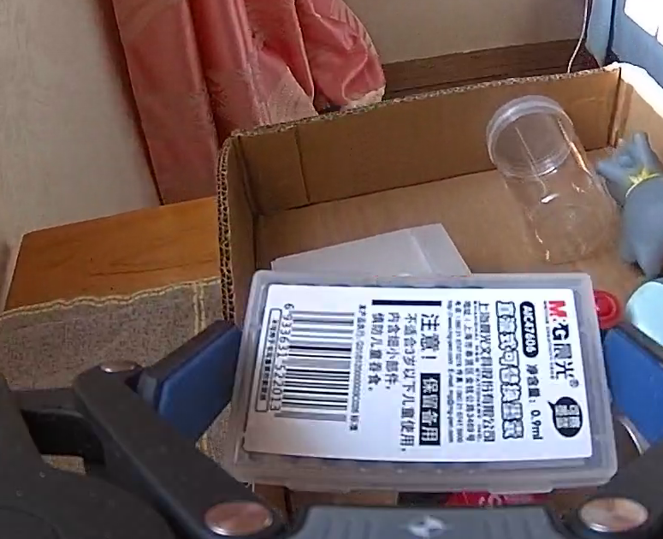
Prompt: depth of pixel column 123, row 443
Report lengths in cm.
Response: around 7.9 centimetres

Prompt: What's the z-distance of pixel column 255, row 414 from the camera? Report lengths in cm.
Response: around 13.6 centimetres

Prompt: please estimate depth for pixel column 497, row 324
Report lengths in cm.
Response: around 14.0 centimetres

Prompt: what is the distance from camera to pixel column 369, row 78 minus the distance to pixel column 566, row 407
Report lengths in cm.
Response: around 105.7 centimetres

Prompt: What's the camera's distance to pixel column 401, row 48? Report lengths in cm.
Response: around 140.7 centimetres

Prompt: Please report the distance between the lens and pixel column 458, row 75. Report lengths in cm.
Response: around 144.7 centimetres

